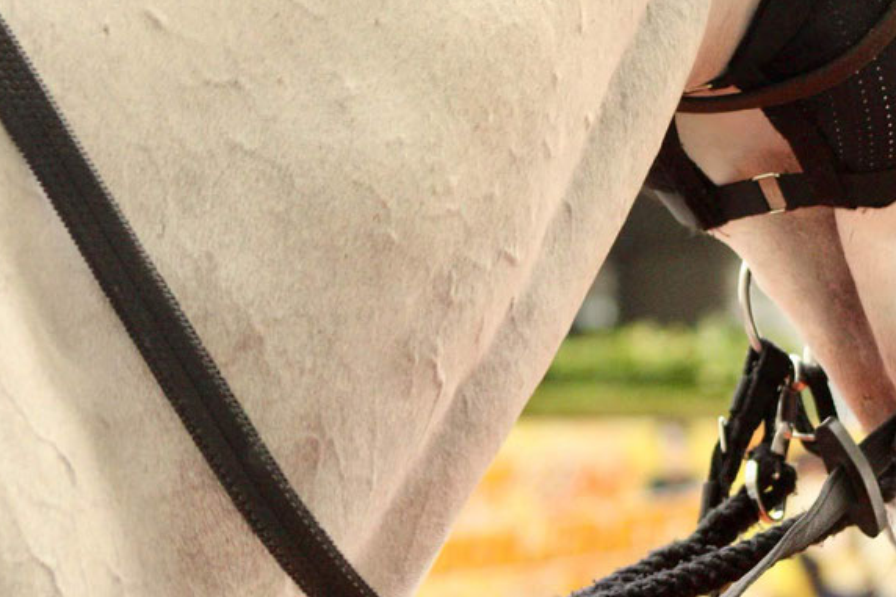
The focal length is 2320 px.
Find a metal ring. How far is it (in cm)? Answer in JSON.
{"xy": [747, 307], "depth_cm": 139.0}
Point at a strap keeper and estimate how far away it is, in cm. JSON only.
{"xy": [854, 473], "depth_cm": 122.4}
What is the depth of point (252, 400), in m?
0.98
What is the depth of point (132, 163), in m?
0.97
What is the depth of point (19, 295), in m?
0.95
